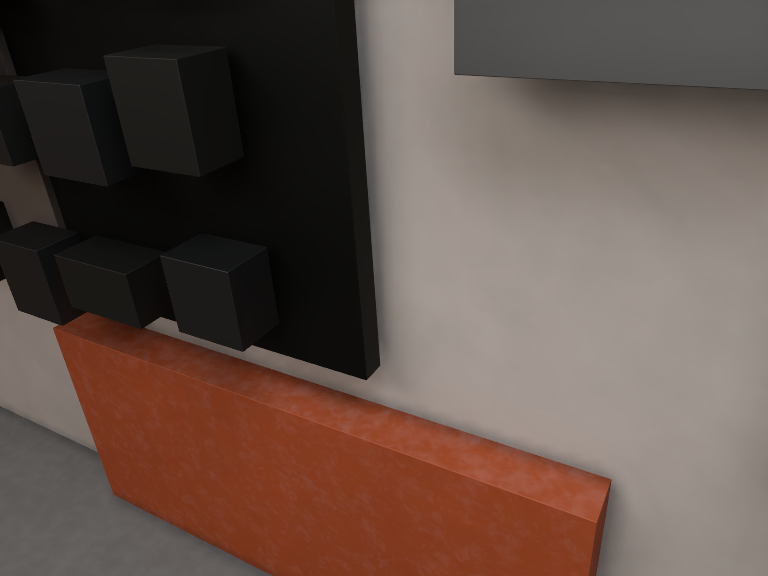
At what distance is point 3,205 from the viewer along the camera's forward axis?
172.9cm

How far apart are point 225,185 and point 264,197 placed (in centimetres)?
10.0

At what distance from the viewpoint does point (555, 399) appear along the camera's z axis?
1.259 metres

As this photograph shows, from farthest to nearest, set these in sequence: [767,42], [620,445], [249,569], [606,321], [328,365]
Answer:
[249,569] > [328,365] > [620,445] > [606,321] > [767,42]

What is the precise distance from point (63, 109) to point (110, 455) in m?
1.298

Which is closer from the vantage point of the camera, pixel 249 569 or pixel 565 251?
pixel 565 251

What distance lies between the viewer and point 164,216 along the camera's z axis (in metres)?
1.447

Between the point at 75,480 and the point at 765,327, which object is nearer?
the point at 765,327

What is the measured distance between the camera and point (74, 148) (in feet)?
4.159

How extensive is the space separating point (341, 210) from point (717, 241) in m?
0.626

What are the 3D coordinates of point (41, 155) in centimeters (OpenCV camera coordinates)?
(-71.4, -27.6, 133.4)

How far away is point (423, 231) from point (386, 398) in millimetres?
460

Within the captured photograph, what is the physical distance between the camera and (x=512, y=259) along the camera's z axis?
1.165 m

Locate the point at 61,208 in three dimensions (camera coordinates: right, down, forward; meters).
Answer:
(-0.826, -0.204, 1.639)

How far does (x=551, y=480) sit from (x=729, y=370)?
16.24 inches

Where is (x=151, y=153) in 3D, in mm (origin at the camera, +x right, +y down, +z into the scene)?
(-422, -244, 1161)

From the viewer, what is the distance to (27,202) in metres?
1.670

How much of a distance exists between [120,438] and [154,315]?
0.753 metres

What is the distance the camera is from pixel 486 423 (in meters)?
1.379

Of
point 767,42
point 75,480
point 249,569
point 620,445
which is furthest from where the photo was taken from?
point 75,480

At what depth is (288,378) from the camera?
1.631m

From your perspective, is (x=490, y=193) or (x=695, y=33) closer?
(x=695, y=33)

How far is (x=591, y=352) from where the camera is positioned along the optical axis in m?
1.170
